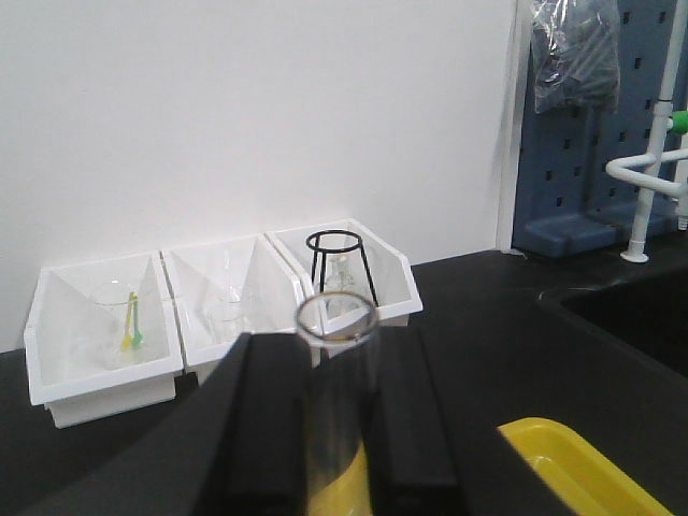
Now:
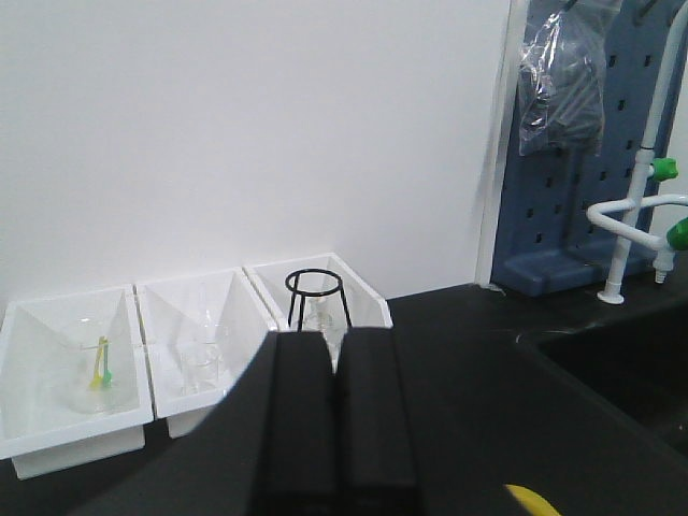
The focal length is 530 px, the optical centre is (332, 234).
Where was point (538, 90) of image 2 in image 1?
[551, 47]
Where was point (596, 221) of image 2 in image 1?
[617, 175]
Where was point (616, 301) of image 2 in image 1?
[640, 260]
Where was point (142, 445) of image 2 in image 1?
[173, 396]
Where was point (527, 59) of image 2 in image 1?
[539, 16]
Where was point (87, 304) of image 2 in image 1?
[116, 269]
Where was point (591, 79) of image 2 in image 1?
[605, 34]
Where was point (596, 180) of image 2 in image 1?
[614, 140]
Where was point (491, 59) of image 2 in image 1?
[504, 19]
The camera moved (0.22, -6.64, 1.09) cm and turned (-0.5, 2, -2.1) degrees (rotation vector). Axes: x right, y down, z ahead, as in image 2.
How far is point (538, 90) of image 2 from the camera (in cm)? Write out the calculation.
Same point in image 1: (551, 47)
Lens distortion: small
Without the rotation = (551, 47) rotated by (0.5, -2, 2.1) degrees = (537, 52)
Shift in y = 52 - 90 = -38 px
Pixels from centre = 52 - 234 = -182 px
Depth = (focal length * move down - pixels from centre * move ahead) / shift = (530 * (-6.64) - (-182) * 1.09) / (-38) = (-3519.2 - (-198.38)) / (-38) = -3320.82 / (-38) = 87.4 cm
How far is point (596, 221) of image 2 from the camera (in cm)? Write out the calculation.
Same point in image 1: (617, 175)
Lens distortion: small
Without the rotation = (617, 175) rotated by (0.5, -2, 2.1) degrees = (596, 181)
Shift in y = 181 - 221 = -40 px
Pixels from centre = 181 - 234 = -53 px
Depth = (focal length * move down - pixels from centre * move ahead) / shift = (530 * (-6.64) - (-53) * 1.09) / (-40) = (-3519.2 - (-57.77)) / (-40) = -3461.43 / (-40) = 86.5 cm
